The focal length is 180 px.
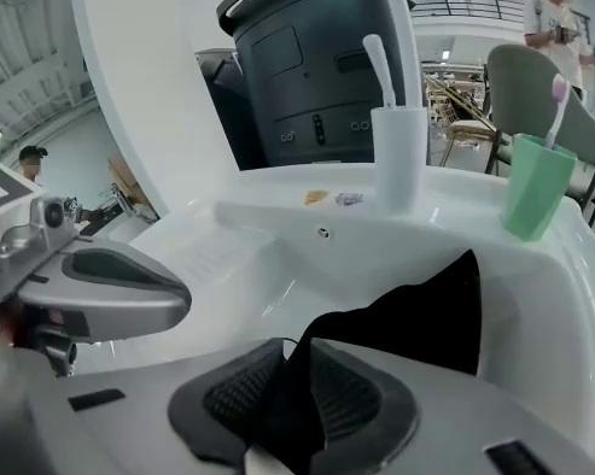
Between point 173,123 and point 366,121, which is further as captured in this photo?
point 366,121

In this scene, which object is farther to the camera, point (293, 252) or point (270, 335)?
point (293, 252)

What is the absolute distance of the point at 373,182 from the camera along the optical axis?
253 millimetres

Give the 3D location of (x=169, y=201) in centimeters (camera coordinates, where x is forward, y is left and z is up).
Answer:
(37.4, 30.1, 8.7)

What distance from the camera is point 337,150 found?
0.491 meters

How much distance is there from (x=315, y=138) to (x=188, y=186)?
37.3 cm

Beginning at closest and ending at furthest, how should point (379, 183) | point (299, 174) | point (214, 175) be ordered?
point (379, 183) < point (299, 174) < point (214, 175)

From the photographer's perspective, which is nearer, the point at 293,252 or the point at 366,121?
the point at 293,252

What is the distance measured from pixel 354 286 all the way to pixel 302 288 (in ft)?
0.312

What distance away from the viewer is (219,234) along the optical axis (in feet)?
1.208

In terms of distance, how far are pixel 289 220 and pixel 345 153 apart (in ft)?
1.069

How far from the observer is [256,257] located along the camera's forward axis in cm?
29.3

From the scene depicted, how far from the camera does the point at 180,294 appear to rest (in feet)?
0.339

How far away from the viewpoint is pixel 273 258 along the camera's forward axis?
31.6cm

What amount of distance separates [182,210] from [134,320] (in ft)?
1.218

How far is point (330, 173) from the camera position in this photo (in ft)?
0.971

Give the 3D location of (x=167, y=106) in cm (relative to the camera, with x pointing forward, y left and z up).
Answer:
(31.4, 29.5, 30.6)

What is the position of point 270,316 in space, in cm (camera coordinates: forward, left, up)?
(28.9, 4.5, -13.4)

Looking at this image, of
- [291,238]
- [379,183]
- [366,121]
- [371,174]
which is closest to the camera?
[379,183]

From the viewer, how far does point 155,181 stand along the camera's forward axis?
0.338 m

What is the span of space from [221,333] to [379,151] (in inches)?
12.54

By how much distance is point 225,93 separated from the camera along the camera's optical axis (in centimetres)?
67.8

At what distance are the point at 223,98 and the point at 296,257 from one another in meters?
0.833
